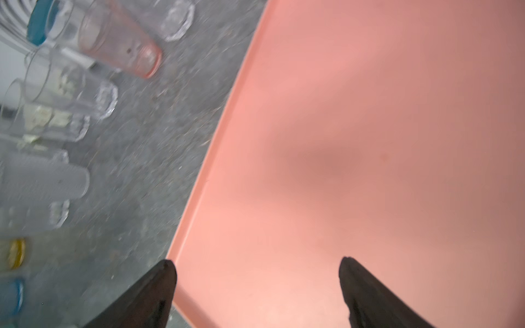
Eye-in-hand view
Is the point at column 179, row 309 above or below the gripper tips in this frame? below
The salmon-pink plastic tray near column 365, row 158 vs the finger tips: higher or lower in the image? higher
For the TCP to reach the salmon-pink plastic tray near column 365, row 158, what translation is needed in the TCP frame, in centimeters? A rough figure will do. 10 cm right, 2 cm up, 8 cm forward
